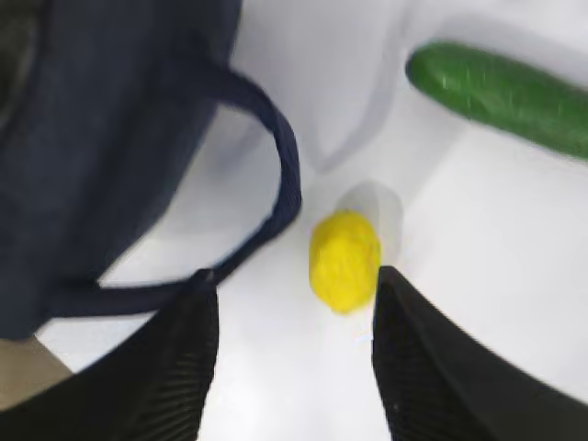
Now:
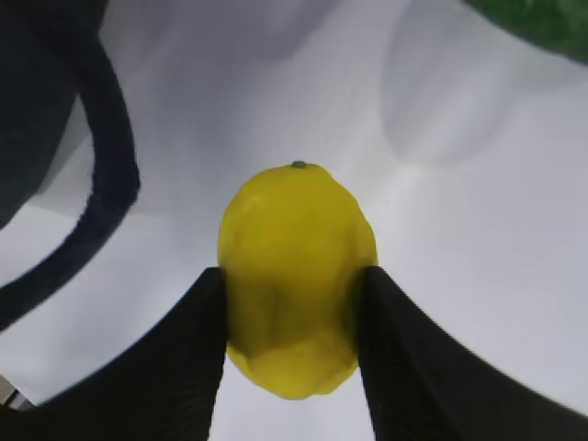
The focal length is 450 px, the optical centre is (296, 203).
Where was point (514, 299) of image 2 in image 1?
[568, 383]
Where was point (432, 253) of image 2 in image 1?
[504, 342]
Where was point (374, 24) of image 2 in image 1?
[463, 178]
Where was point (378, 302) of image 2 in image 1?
on the gripper
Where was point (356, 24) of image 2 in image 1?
[451, 176]
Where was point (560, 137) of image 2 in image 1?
out of view
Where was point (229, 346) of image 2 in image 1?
on the gripper
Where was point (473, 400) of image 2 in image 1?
on the gripper
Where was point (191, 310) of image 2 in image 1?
on the gripper
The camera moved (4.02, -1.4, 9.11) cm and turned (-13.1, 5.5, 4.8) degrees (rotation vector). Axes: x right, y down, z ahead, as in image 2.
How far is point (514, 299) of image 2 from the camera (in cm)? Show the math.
In image 1: (568, 383)
Lens distortion: small
Without the rotation = (568, 383) rotated by (13.1, -5.5, -4.8) degrees = (508, 247)
Shift in y = 247 - 299 = -52 px
Pixels from centre = 247 - 203 = 44 px
Depth = (focal length * move down - pixels from centre * move ahead) / shift = (450 * (-1.4) - 44 * 9.11) / (-52) = (-630 - 400.84) / (-52) = -1030.84 / (-52) = 19.8 cm
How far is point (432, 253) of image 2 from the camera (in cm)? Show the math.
In image 1: (504, 342)
Lens distortion: small
Without the rotation = (504, 342) rotated by (13.1, -5.5, -4.8) degrees = (453, 217)
Shift in y = 217 - 253 = -36 px
Pixels from centre = 217 - 203 = 14 px
Depth = (focal length * move down - pixels from centre * move ahead) / shift = (450 * (-1.4) - 14 * 9.11) / (-36) = (-630 - 127.54) / (-36) = -757.54 / (-36) = 21.0 cm
